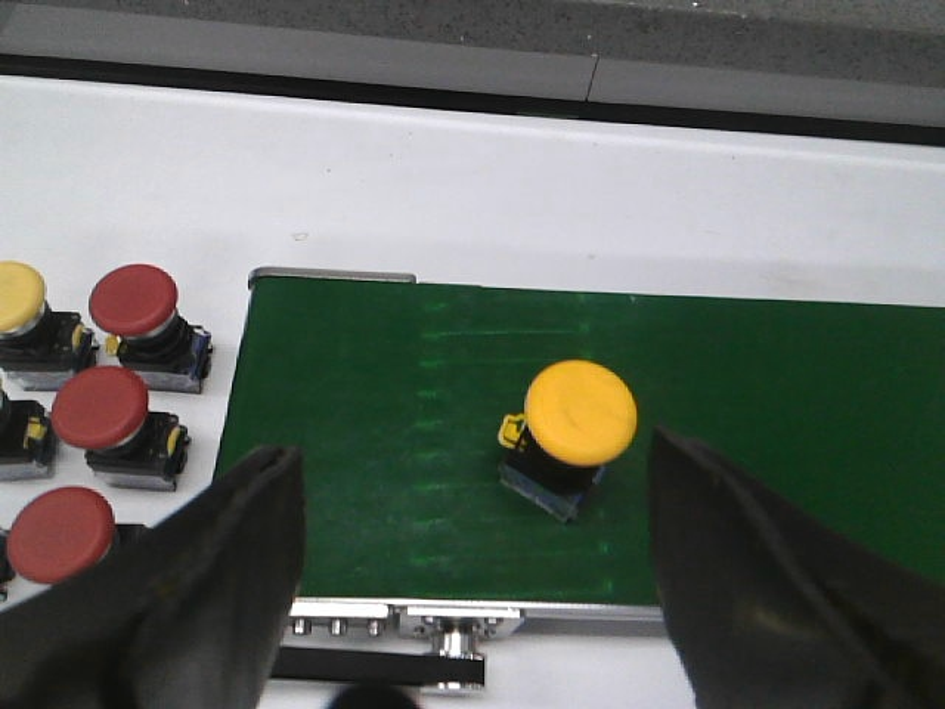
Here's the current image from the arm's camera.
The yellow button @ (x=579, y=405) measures 4.0 centimeters across.
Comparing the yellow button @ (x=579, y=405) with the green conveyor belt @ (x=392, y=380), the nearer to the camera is the yellow button.
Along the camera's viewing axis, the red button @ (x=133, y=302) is 32.7 centimeters out.
